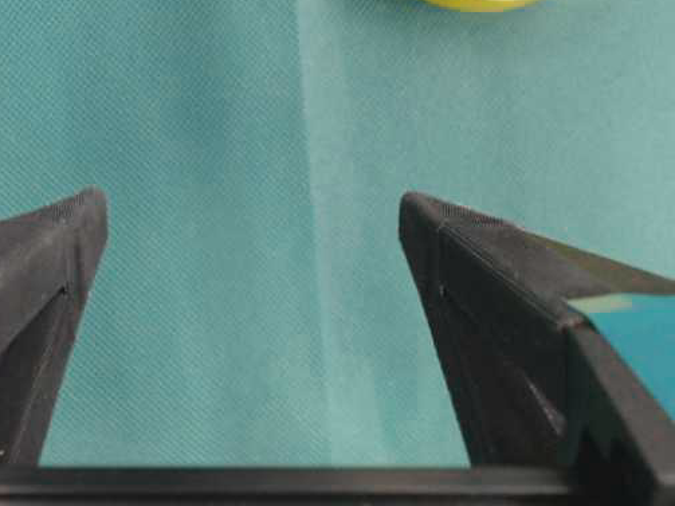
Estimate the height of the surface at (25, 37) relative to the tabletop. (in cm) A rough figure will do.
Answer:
0 cm
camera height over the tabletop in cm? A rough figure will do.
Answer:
23 cm
